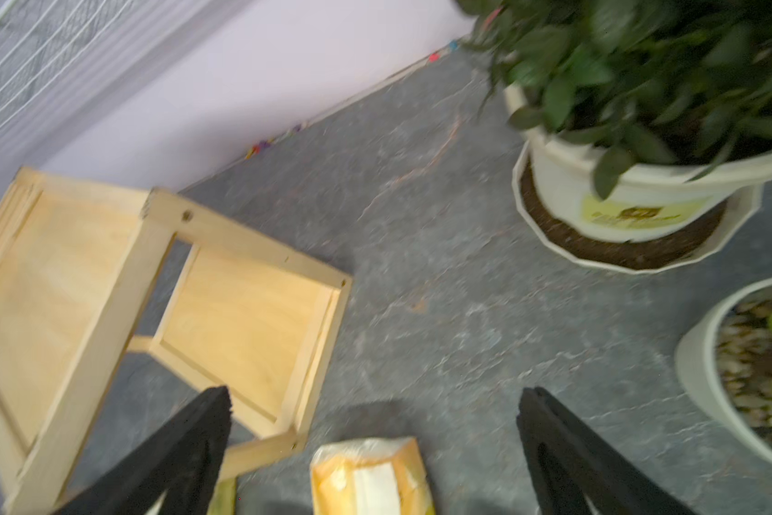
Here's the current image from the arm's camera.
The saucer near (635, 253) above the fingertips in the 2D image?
yes
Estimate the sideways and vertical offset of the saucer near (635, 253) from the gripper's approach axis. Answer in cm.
21.5 cm to the right, then 3.8 cm down
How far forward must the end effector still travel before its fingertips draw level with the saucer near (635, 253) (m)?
0.157 m
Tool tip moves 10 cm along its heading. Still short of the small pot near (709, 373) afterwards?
no
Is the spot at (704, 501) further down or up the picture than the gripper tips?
down
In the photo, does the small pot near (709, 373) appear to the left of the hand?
no
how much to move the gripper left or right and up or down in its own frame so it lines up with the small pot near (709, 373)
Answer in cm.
17.4 cm to the right, then 4.3 cm down
